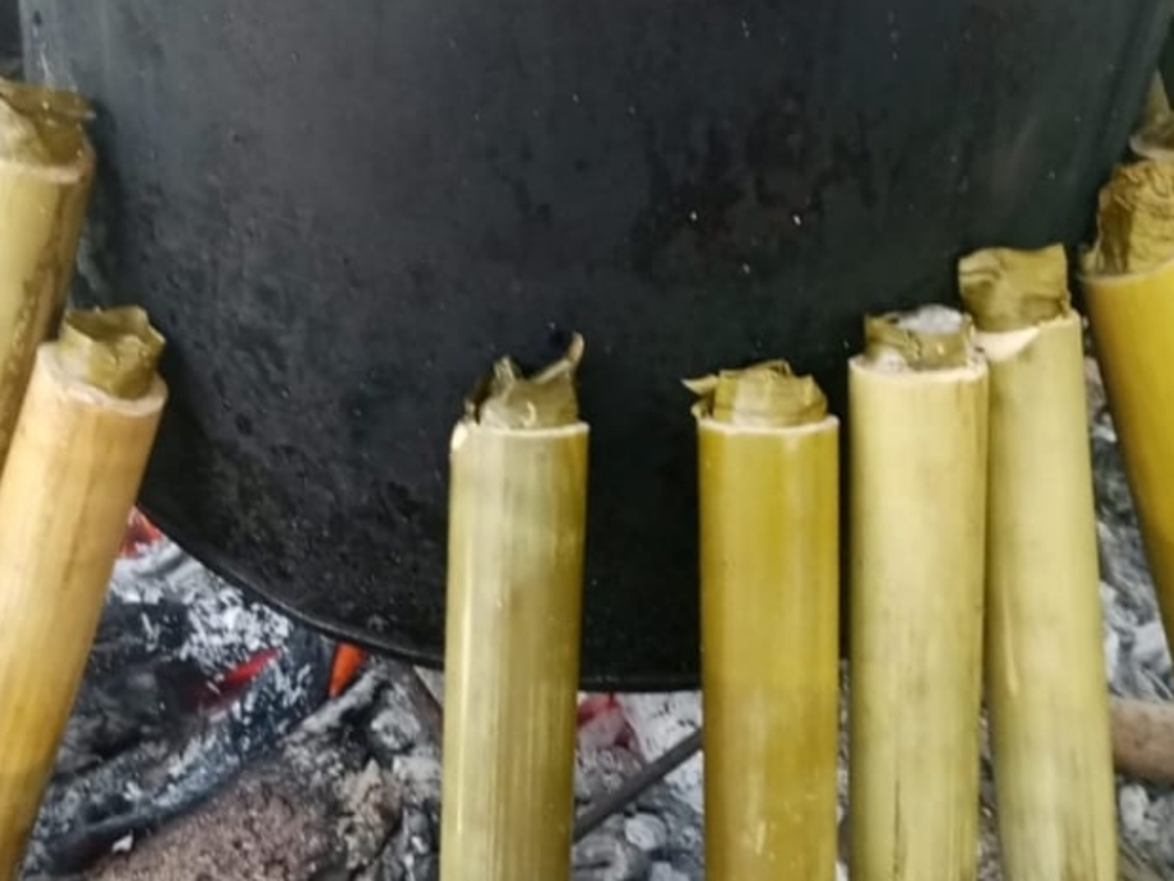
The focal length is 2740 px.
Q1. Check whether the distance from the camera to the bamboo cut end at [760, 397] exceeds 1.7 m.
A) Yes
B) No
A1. B) No

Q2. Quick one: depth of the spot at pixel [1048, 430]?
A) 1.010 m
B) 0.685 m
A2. A) 1.010 m

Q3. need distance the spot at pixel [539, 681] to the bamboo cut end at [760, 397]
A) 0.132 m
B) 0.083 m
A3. A) 0.132 m

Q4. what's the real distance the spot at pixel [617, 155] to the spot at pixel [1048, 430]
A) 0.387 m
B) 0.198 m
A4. B) 0.198 m

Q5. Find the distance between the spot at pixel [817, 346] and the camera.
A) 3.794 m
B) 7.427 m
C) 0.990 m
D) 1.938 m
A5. C) 0.990 m

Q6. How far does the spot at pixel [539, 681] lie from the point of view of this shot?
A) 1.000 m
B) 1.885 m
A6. A) 1.000 m

